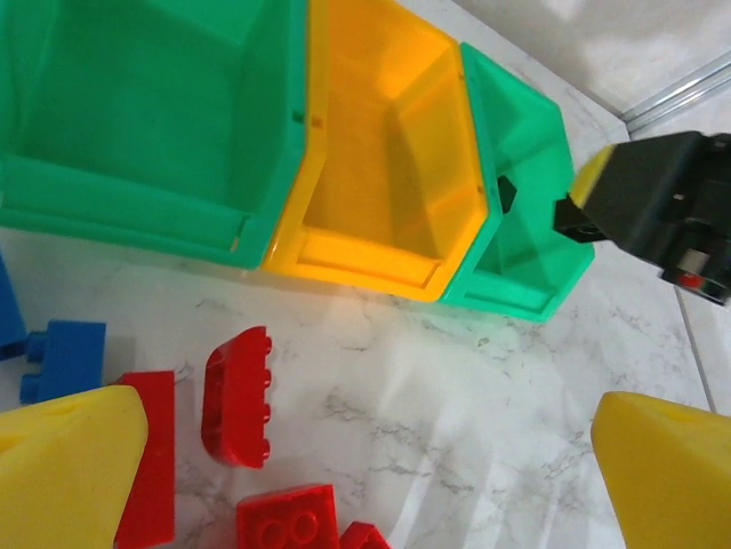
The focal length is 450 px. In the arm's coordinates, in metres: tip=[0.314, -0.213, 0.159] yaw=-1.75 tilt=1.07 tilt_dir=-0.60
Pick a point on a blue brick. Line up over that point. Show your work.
Blue brick: at (70, 349)
Going straight down, the gripper lands at: (178, 440)
Gap right in the image ≈ -0.053 m
Gap up in the image ≈ 0.028 m
Image right, in the arm's axes = (cos(yaw), sin(yaw)) = (cos(-1.75), sin(-1.75)) = (-0.178, -0.984)
Image up, in the arm's axes = (-sin(yaw), cos(yaw)) = (0.984, -0.178)
Move = gap right × image right + gap up × image up = -0.053 × (-0.178, -0.984) + 0.028 × (0.984, -0.178) = (0.037, 0.047) m
Target = tip + move = (0.314, -0.213) + (0.037, 0.047) = (0.351, -0.166) m
Distance to move = √(0.037² + 0.047²) = 0.060 m
Lined up before the move (within 0.02 m)? 0.060 ≥ 0.02, so no
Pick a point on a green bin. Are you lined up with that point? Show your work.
Green bin: at (533, 269)
Going straight down, the gripper lands at: (178, 440)
Gap right in the image ≈ 0.245 m
Gap up in the image ≈ 0.140 m
Image right, in the arm's axes = (cos(yaw), sin(yaw)) = (cos(-1.75), sin(-1.75)) = (-0.178, -0.984)
Image up, in the arm's axes = (-sin(yaw), cos(yaw)) = (0.984, -0.178)
Move = gap right × image right + gap up × image up = 0.245 × (-0.178, -0.984) + 0.140 × (0.984, -0.178) = (0.094, -0.266) m
Target = tip + move = (0.314, -0.213) + (0.094, -0.266) = (0.408, -0.479) m
Distance to move = √(0.094² + (-0.266)²) = 0.282 m
Lined up (within 0.02 m)? 0.282 ≥ 0.02, so no
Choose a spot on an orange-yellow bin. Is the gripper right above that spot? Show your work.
Orange-yellow bin: at (386, 208)
Going straight down, the gripper lands at: (178, 440)
Gap right in the image ≈ 0.117 m
Gap up in the image ≈ 0.164 m
Image right, in the arm's axes = (cos(yaw), sin(yaw)) = (cos(-1.75), sin(-1.75)) = (-0.178, -0.984)
Image up, in the arm's axes = (-sin(yaw), cos(yaw)) = (0.984, -0.178)
Move = gap right × image right + gap up × image up = 0.117 × (-0.178, -0.984) + 0.164 × (0.984, -0.178) = (0.141, -0.144) m
Target = tip + move = (0.314, -0.213) + (0.141, -0.144) = (0.455, -0.357) m
Distance to move = √(0.141² + (-0.144)²) = 0.202 m
Lined up (within 0.02 m)? 0.202 ≥ 0.02, so no
